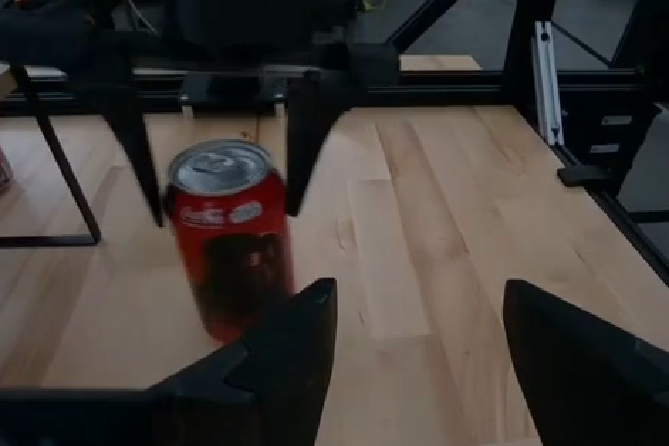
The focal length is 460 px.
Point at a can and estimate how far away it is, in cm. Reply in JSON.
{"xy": [226, 183], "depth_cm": 23.0}
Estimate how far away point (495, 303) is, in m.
0.342
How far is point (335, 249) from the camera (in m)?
0.379
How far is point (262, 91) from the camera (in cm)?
55.3
